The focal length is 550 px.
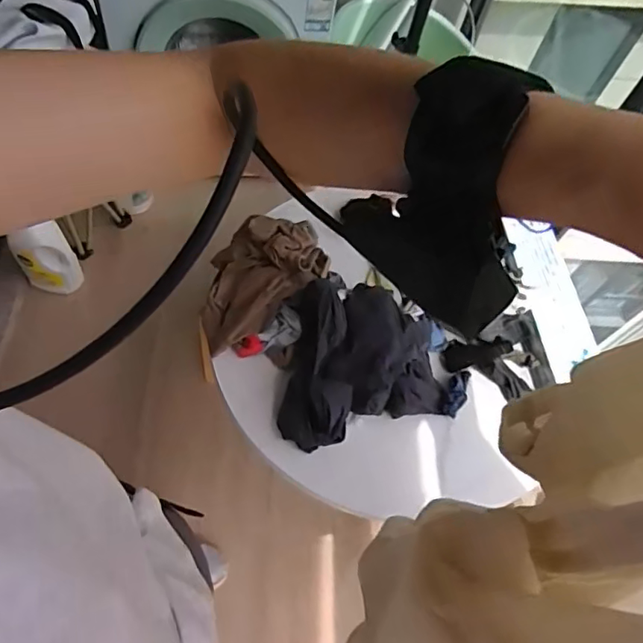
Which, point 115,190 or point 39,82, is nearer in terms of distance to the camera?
point 39,82

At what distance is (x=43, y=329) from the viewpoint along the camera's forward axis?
1632mm

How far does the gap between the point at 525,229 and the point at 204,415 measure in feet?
3.282

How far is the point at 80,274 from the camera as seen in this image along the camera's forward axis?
5.020ft

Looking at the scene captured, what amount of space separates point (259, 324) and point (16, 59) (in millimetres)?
952

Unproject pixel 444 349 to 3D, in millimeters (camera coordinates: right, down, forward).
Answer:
(248, 54, 1186)

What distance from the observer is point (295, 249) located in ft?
3.807

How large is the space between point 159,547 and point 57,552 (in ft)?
0.821

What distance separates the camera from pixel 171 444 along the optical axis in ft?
5.449

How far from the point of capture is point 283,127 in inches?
9.62

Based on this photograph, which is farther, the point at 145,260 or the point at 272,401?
the point at 145,260

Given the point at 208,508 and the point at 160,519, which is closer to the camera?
the point at 160,519

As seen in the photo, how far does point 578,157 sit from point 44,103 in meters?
0.198

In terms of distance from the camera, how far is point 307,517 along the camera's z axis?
146.8cm

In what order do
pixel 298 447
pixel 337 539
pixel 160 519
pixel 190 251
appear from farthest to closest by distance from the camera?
pixel 337 539, pixel 298 447, pixel 160 519, pixel 190 251

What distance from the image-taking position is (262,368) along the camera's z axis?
1.123m

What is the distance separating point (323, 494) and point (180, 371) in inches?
30.38

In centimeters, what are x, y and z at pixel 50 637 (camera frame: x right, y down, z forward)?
(-9.7, 11.1, 19.2)

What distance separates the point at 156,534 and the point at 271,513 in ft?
3.711

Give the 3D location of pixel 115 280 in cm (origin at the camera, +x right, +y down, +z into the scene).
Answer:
(-64.4, -12.7, 161.4)

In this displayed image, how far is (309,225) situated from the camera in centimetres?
130.0

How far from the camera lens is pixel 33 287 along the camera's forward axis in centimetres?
154.0

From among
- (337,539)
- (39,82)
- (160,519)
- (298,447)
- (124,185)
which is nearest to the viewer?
(39,82)
